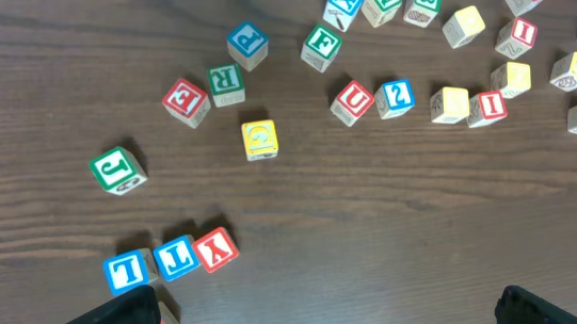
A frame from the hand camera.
If a gripper meant to grasp the leftmost of the yellow cube at (x=259, y=133) or the yellow block at (x=467, y=16) in the image slipped onto the other one, which did it end up grasping? the yellow block
The arm must reach the yellow cube at (x=259, y=133), starting from the yellow block at (x=467, y=16); which direction across the image is that, right or left? left
With scissors working down from the picture's top, which of the yellow block at (x=467, y=16) or the plain cream wooden cube at (x=448, y=103) do they reach first? the yellow block
In top-left-origin pixel coordinates, is the y of the plain cream wooden cube at (x=448, y=103) minus the y of the yellow block at (x=467, y=16) negative or positive? positive
